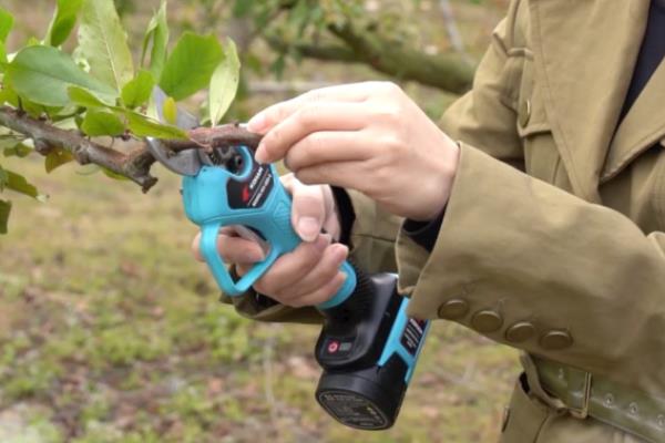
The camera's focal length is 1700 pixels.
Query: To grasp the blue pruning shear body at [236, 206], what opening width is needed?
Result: 0.08 m
